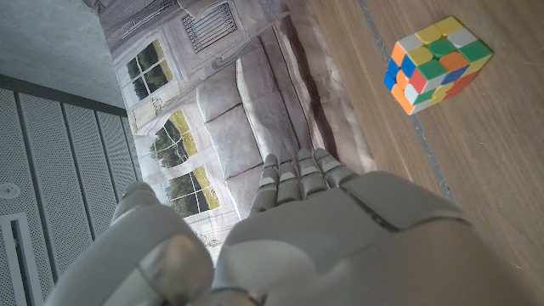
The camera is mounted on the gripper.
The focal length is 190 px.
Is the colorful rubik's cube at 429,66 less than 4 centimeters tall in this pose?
no
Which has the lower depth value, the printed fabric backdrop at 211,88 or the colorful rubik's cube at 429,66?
the colorful rubik's cube
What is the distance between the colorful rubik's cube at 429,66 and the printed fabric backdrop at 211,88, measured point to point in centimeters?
56.7 centimeters
